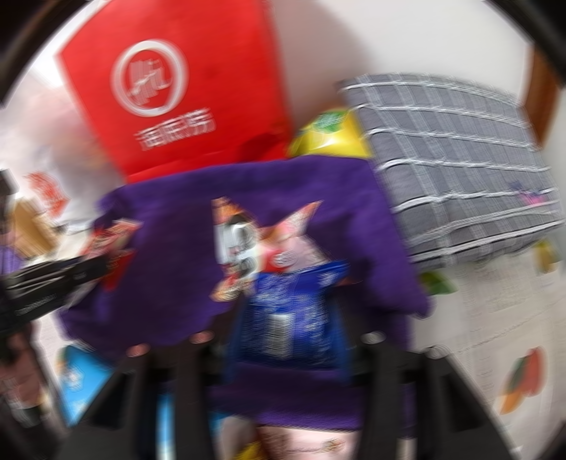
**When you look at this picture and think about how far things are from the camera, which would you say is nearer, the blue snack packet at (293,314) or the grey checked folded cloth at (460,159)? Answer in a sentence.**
Measured from the camera, the closer of the blue snack packet at (293,314) and the grey checked folded cloth at (460,159) is the blue snack packet.

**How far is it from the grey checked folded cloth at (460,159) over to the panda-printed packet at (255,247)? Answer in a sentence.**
distance from the grey checked folded cloth at (460,159) to the panda-printed packet at (255,247) is roughly 22.3 cm

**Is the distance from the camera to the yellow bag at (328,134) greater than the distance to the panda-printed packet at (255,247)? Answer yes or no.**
Yes.

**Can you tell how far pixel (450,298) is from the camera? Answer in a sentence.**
The photo places pixel (450,298) at a depth of 13.5 cm.

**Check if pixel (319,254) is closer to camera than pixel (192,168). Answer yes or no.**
Yes.

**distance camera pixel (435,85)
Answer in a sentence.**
Pixel (435,85) is at a depth of 17.3 cm.

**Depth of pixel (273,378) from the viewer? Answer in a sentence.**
The camera sees pixel (273,378) at a depth of 12.3 cm.

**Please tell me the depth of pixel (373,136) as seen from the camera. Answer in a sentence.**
Pixel (373,136) appears at a camera distance of 17.6 cm.

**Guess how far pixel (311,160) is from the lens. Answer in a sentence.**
The z-distance from the camera to pixel (311,160) is 19.7 cm.

